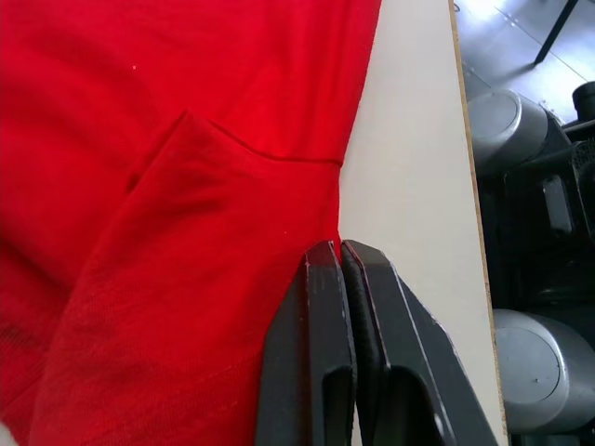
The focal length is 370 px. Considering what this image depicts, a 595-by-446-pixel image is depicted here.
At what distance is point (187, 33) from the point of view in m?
0.145

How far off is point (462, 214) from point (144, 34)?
5.50 inches

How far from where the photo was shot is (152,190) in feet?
0.339

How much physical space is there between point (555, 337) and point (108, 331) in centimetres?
33.9

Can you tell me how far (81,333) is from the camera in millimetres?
83

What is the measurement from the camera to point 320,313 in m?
0.065

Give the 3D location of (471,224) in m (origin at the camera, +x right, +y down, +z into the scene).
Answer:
(0.065, 0.001, 0.136)

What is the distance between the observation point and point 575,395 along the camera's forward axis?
27.8cm

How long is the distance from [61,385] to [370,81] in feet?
0.489

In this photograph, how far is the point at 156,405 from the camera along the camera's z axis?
0.079 meters

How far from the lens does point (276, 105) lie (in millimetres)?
133

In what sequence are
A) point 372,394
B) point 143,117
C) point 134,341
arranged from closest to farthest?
point 372,394
point 134,341
point 143,117

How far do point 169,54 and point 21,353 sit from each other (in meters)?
0.110

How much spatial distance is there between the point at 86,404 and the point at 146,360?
0.014m

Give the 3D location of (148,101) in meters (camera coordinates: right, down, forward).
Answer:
(-0.052, -0.042, 0.126)

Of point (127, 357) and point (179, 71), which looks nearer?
point (127, 357)

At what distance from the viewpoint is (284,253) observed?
0.326 ft

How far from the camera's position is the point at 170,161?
4.29 inches

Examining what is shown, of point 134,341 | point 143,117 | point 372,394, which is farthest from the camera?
point 143,117

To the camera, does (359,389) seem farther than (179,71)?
No

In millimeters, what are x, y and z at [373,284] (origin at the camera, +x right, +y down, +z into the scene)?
(14, 12, 70)

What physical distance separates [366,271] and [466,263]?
70 millimetres

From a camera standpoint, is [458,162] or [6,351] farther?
[458,162]
